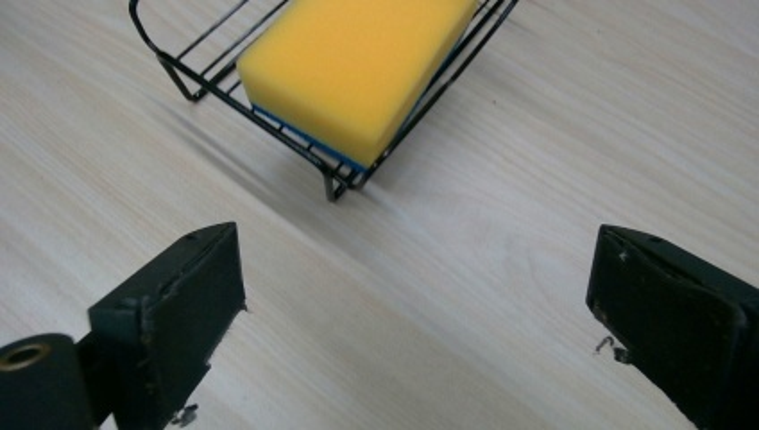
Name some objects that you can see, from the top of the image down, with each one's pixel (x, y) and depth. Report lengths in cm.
- black wire rack: [240, 25]; 25.6 cm
- yellow sponge: [344, 74]; 16.4 cm

